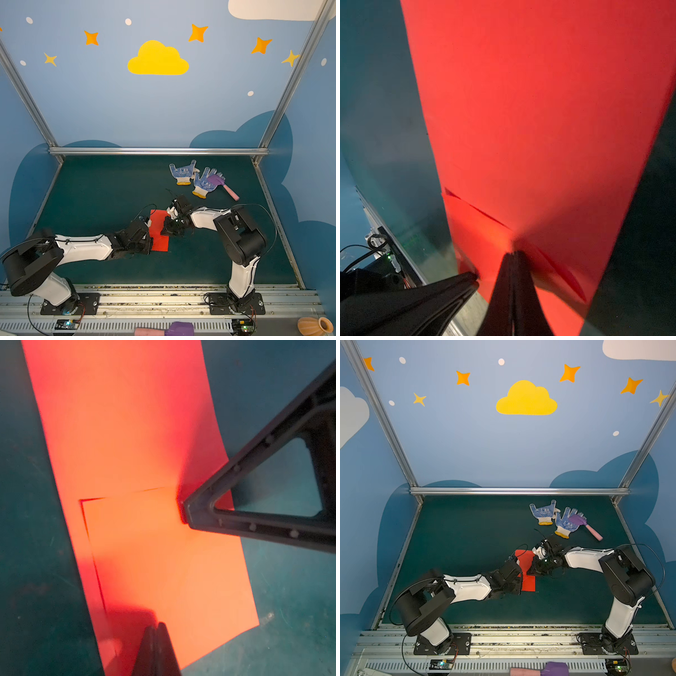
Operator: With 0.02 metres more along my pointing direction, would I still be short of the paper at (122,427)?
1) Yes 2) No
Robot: 1
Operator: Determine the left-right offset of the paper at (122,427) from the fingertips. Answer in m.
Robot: Left 0.016 metres.
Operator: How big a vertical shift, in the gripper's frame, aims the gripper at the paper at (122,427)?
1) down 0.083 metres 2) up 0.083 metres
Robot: 2
